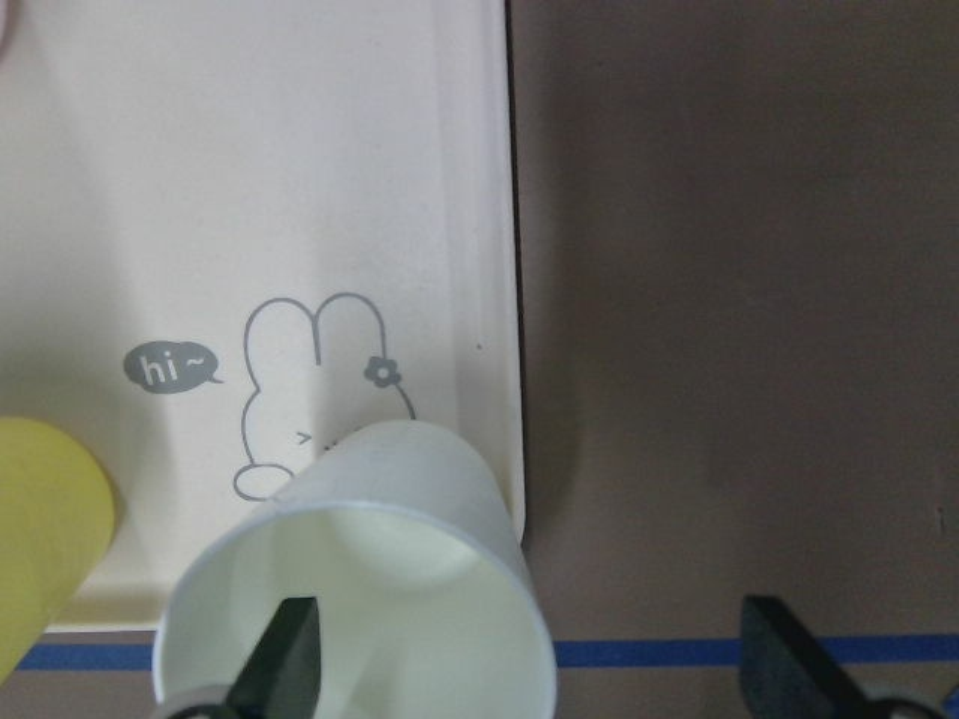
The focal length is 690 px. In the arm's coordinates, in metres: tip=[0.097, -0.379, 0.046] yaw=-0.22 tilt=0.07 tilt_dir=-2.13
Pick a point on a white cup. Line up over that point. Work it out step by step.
White cup: pixel (394, 531)
Going straight down, the gripper lands at: (537, 611)
Gap right in the picture: about -0.042 m
Gap up in the picture: about -0.004 m
Picture right, in the arm's axes = (cos(yaw), sin(yaw)) = (cos(-0.22), sin(-0.22)) = (0.976, -0.218)
Picture up, in the arm's axes = (-sin(yaw), cos(yaw)) = (0.218, 0.976)
Move = gap right * picture right + gap up * picture up = -0.042 * (0.976, -0.218) + (-0.004) * (0.218, 0.976) = (-0.042, 0.005) m
Target = tip + move = (0.097, -0.379) + (-0.042, 0.005) = (0.055, -0.374) m
Length of the move = sqrt((-0.042)^2 + 0.005^2) = 0.042 m
Lined up already (within 0.02 m)? 0.042 >= 0.02, so no
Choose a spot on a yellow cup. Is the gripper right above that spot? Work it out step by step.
Yellow cup: pixel (54, 487)
Going straight down, the gripper lands at: (537, 611)
Gap right in the picture: about -0.127 m
Gap up in the picture: about 0.022 m
Picture right, in the arm's axes = (cos(yaw), sin(yaw)) = (cos(-0.22), sin(-0.22)) = (0.976, -0.218)
Picture up, in the arm's axes = (-sin(yaw), cos(yaw)) = (0.218, 0.976)
Move = gap right * picture right + gap up * picture up = -0.127 * (0.976, -0.218) + 0.022 * (0.218, 0.976) = (-0.119, 0.049) m
Target = tip + move = (0.097, -0.379) + (-0.119, 0.049) = (-0.022, -0.330) m
Length of the move = sqrt((-0.119)^2 + 0.049^2) = 0.129 m
Lined up (within 0.02 m)? 0.129 >= 0.02, so no
